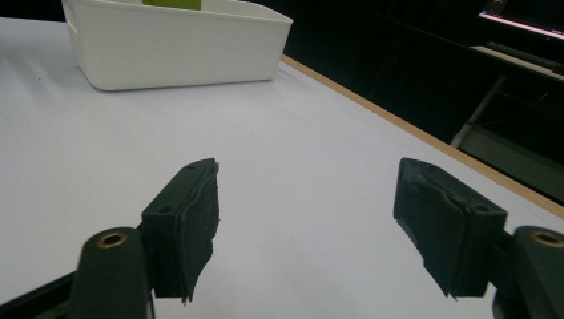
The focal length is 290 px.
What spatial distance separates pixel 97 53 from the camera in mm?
289

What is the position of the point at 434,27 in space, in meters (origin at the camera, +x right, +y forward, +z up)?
(0.764, 1.434, 0.660)

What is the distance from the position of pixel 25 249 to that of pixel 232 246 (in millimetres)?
117

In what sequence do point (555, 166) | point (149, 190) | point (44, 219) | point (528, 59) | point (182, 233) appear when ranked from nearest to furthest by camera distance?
point (182, 233), point (44, 219), point (149, 190), point (528, 59), point (555, 166)

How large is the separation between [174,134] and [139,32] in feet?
0.38

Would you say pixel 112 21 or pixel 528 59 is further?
pixel 528 59

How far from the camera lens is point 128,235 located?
0.07 metres

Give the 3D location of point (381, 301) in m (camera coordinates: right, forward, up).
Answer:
(0.066, 0.191, -0.094)

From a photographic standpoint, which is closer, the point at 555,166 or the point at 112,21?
the point at 112,21

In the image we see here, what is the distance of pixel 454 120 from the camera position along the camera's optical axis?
5.934 ft

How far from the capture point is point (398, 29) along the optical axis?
1130mm

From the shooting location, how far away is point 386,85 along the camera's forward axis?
1633 mm

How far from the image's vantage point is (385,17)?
1152mm

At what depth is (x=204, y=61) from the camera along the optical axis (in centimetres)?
36.8

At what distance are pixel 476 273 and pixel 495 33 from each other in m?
1.75

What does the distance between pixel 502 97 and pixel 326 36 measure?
0.99 meters

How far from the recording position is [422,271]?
220mm

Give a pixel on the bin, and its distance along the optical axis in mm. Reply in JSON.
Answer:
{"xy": [172, 41], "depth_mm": 326}
